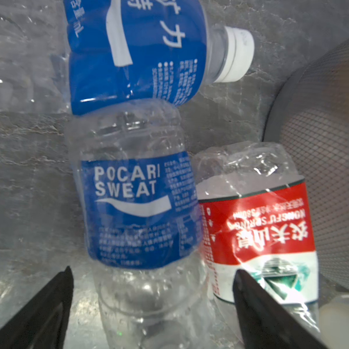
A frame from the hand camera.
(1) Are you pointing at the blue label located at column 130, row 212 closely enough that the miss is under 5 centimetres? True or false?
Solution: True.
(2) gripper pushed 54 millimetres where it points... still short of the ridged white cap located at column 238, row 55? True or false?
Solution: True.
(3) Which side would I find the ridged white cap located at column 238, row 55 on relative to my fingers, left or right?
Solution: For the ridged white cap located at column 238, row 55, it's right.
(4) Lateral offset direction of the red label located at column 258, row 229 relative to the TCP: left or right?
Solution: Right, no doubt.
